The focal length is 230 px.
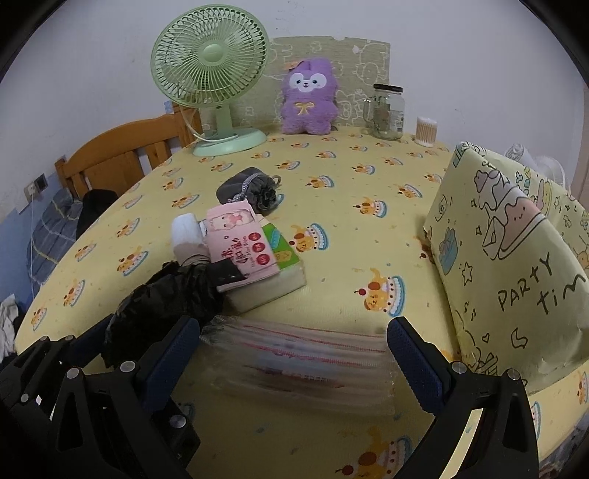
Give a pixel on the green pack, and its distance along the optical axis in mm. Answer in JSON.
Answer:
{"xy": [282, 251], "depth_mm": 149}

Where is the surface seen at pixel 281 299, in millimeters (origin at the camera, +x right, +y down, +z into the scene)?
(-8, 31, 152)

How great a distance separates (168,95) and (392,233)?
1.364ft

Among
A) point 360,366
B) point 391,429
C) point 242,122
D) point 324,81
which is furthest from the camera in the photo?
point 242,122

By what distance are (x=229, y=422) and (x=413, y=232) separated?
0.705ft

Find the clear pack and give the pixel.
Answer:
(298, 357)

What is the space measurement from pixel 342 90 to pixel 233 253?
0.59 m

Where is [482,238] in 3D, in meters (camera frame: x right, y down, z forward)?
(0.104, -0.008, 0.092)

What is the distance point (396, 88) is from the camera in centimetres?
37.2

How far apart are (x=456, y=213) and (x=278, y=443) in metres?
0.17

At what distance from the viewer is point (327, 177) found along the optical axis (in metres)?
0.29

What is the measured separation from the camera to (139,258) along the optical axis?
0.19 m

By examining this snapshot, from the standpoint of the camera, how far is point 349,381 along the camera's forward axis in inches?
4.22

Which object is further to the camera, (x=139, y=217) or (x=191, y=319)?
(x=139, y=217)

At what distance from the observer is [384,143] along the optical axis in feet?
1.42

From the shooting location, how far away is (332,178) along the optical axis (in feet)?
0.95

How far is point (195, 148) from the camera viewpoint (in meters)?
0.45

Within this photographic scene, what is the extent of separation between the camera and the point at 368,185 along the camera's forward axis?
0.27 meters

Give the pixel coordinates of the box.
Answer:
[515,258]

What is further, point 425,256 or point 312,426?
point 425,256
